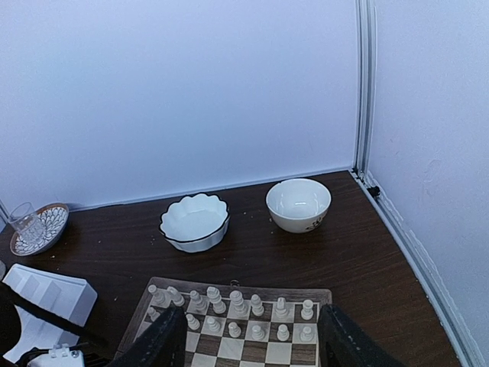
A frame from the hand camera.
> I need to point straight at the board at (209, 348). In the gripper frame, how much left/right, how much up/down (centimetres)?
It's 5.2 cm to the left and 22.6 cm down in the gripper's frame.
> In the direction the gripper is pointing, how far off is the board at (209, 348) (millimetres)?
113 mm in the pointing direction.
